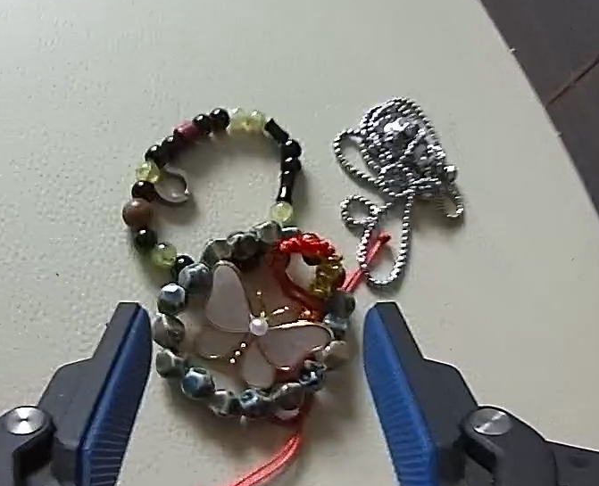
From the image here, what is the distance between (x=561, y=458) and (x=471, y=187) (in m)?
0.169

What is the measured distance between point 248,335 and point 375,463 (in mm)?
62

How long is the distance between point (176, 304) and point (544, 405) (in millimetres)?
153

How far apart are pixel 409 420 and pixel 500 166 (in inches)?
7.25

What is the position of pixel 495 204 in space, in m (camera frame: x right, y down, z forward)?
(0.087, -0.015, 0.233)

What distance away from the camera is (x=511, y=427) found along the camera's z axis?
8.2 centimetres

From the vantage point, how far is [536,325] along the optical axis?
0.218 meters

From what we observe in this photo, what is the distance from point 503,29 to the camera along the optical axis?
0.671 m

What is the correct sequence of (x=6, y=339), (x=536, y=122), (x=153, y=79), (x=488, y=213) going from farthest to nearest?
1. (x=536, y=122)
2. (x=488, y=213)
3. (x=153, y=79)
4. (x=6, y=339)

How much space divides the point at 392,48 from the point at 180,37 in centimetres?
10.1

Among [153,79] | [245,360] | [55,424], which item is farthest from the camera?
[153,79]

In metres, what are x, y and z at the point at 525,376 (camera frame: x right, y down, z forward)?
(0.092, 0.056, 0.206)

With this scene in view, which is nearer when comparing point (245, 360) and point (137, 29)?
point (245, 360)

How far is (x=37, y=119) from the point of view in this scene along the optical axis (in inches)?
6.68

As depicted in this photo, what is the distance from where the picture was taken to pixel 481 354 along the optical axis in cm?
20.3

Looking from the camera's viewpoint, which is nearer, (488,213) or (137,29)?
(137,29)

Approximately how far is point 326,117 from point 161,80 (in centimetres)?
6.7

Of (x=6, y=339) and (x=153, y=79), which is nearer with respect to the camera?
(x=6, y=339)

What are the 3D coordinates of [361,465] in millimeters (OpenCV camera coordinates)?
(21, 73, 170)

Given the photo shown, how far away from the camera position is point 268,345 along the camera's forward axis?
163 mm

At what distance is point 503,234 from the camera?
229mm

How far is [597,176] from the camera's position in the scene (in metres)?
0.596

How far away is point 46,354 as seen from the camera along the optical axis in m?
0.146
